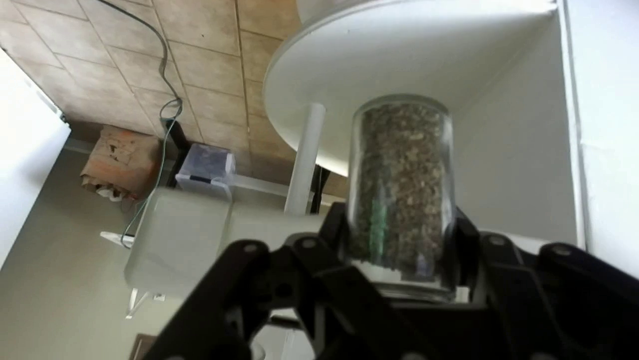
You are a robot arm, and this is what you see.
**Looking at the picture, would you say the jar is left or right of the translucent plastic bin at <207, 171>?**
right

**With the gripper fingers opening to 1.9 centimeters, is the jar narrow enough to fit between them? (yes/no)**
no

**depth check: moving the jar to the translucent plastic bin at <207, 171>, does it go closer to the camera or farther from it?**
farther

